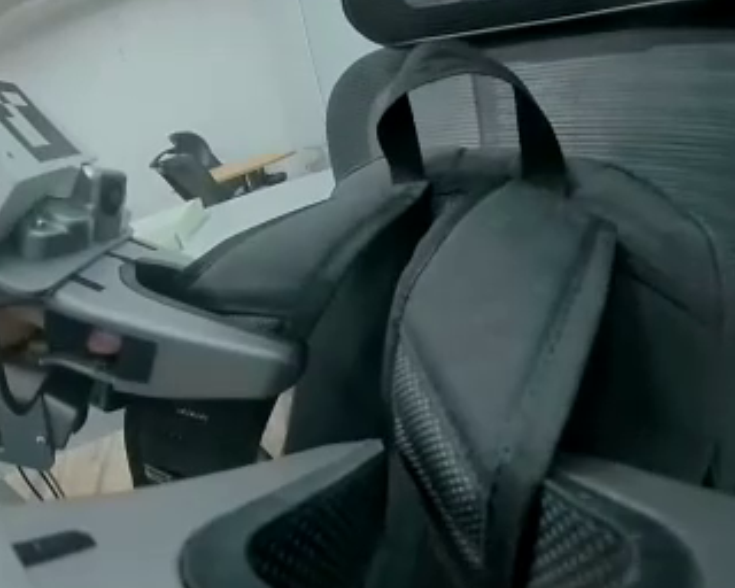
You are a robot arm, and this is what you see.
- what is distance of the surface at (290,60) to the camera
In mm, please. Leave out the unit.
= 2334
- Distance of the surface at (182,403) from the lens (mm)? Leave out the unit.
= 144
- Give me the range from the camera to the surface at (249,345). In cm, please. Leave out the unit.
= 13.8
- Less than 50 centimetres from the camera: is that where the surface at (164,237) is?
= No
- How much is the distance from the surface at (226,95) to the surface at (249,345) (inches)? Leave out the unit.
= 157.1
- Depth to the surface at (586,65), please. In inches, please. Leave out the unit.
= 7.0
